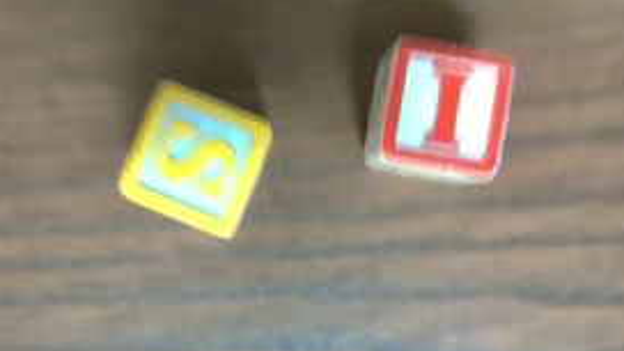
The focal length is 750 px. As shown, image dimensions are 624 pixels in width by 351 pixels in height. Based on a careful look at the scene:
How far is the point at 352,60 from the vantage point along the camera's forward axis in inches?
8.45

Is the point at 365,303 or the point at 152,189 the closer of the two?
the point at 152,189

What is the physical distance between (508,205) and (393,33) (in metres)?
0.059

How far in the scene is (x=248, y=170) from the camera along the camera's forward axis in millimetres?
181

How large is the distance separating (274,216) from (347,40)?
0.055 metres

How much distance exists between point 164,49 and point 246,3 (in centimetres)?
2.7

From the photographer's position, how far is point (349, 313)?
21.2cm

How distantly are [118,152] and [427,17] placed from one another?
97 millimetres

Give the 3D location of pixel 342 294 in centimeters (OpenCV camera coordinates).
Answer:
(0.8, 3.4, 21.2)

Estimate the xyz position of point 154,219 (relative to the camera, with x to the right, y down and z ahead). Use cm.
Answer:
(-4.5, 1.2, 20.9)

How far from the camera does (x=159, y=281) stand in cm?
20.8

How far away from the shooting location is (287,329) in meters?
0.211

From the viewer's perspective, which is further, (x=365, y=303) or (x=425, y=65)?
(x=365, y=303)

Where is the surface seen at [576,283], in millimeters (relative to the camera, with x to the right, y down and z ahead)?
(75, 31, 217)

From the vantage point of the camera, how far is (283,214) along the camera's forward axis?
21.2 centimetres

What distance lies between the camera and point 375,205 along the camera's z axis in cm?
21.4

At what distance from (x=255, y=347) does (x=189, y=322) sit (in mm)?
20

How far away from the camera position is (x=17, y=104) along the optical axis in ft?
0.678

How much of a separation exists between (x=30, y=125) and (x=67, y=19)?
0.032m

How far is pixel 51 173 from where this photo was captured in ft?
0.678
